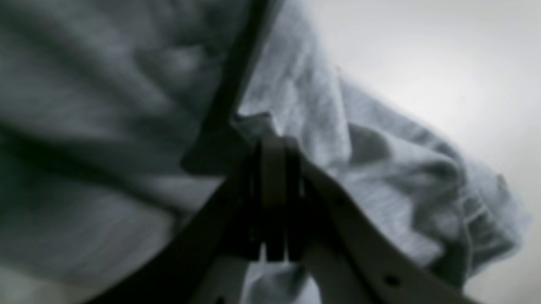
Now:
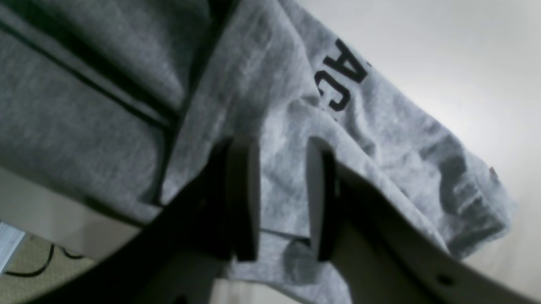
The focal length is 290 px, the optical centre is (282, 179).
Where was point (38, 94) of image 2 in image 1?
out of view
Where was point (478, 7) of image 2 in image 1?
out of view
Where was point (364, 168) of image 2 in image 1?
hidden
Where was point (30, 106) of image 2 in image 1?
out of view
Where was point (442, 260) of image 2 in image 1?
on the gripper
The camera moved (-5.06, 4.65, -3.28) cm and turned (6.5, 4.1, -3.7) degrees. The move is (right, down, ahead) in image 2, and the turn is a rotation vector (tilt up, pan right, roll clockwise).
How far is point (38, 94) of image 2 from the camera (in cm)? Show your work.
Match in image 1: out of view, so can't triangulate
Depth by eye ≈ 15.5 cm
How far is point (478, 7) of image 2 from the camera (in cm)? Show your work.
Match in image 1: out of view, so can't triangulate
Depth by eye ≈ 27.5 cm
